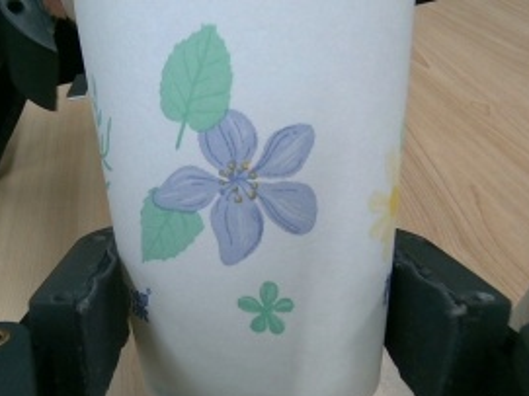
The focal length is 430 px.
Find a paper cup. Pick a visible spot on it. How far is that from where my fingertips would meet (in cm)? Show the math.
Where the fingertips would meet: pixel (247, 258), depth ~ 11.2 cm
Paper cup: pixel (246, 92), depth ~ 6.1 cm
Ahead = object depth - fingertip depth = 6.1 - 11.2 = -5.1 cm
Right of the fingertips ~ -0.4 cm
Down from the fingertips ~ -2.7 cm
Distance = sqrt(ahead**2 + right**2 + down**2) = sqrt((-5.1)**2 + (-0.4)**2 + (-2.7)**2) = 5.8 cm
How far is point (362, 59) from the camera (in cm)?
6.2
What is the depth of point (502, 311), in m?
0.07
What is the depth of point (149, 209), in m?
0.07
